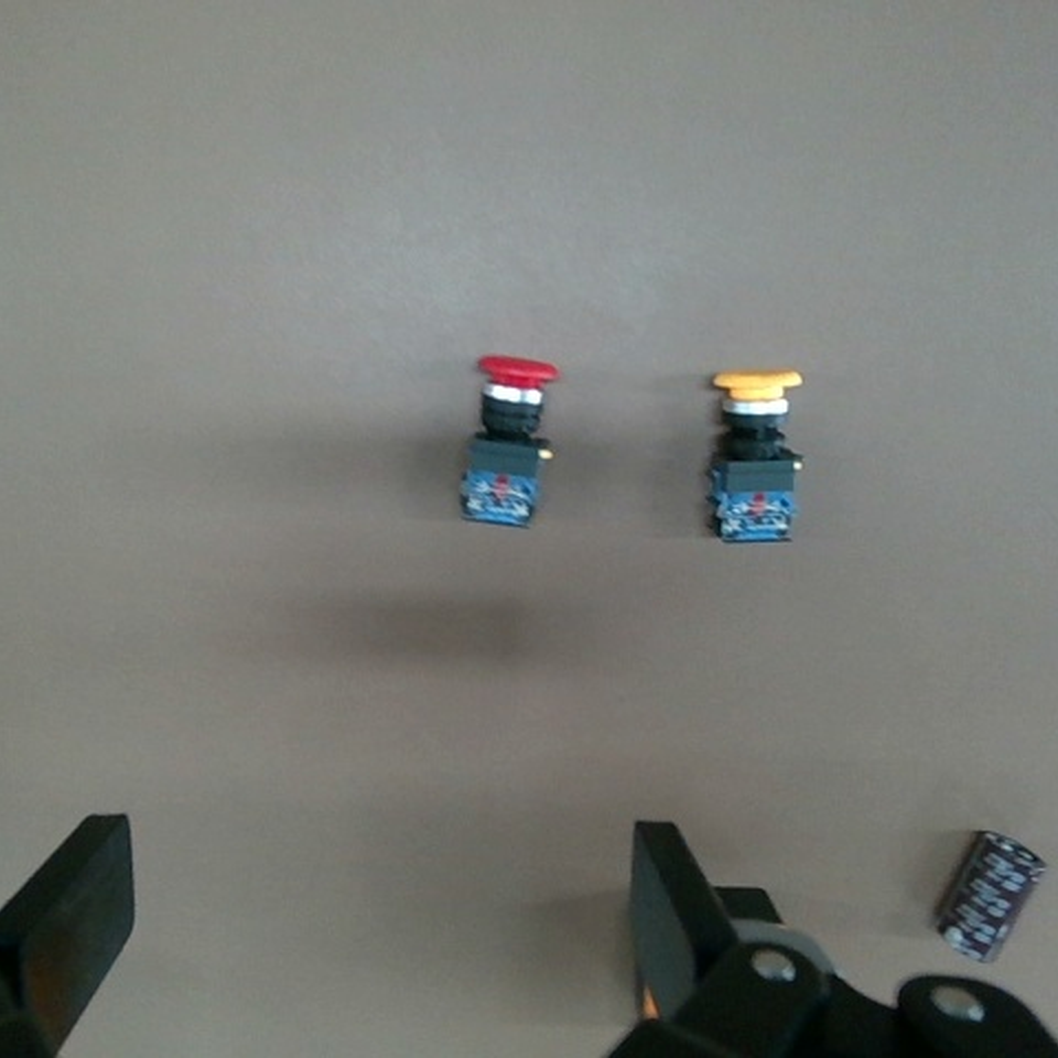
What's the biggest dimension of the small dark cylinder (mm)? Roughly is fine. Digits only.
68
